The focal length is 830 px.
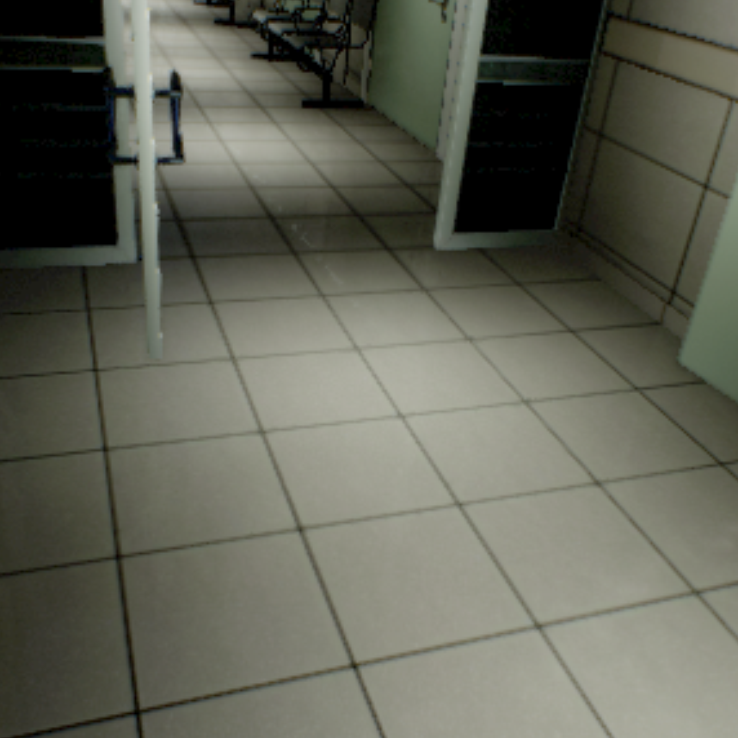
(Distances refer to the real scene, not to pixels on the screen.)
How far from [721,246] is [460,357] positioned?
107 centimetres

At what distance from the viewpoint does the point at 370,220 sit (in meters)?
4.64

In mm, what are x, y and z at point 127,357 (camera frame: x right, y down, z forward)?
(-904, -42, 3102)

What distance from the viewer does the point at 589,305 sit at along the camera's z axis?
12.8ft

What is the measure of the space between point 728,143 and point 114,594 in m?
2.87

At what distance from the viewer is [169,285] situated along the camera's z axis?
3677mm

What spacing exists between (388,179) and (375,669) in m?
3.91

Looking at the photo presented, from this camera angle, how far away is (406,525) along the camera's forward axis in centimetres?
242

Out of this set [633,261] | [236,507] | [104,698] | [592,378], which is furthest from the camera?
[633,261]

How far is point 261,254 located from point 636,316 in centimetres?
182

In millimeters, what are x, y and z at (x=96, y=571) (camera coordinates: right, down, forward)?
(-709, 528, 2145)

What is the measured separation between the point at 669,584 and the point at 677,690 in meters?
0.37

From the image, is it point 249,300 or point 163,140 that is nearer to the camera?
point 249,300

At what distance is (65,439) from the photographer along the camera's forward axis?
262 centimetres

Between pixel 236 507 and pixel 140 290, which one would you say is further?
pixel 140 290

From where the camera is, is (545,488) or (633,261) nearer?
(545,488)

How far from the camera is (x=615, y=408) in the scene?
3104 mm

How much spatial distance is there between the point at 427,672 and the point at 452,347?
168 centimetres

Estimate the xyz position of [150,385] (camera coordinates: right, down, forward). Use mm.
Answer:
(-777, 61, 2945)

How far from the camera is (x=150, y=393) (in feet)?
9.52

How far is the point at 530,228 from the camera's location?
450 centimetres

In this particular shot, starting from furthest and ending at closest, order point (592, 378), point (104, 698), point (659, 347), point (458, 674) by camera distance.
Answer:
point (659, 347), point (592, 378), point (458, 674), point (104, 698)

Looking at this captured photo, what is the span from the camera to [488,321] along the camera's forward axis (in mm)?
3662
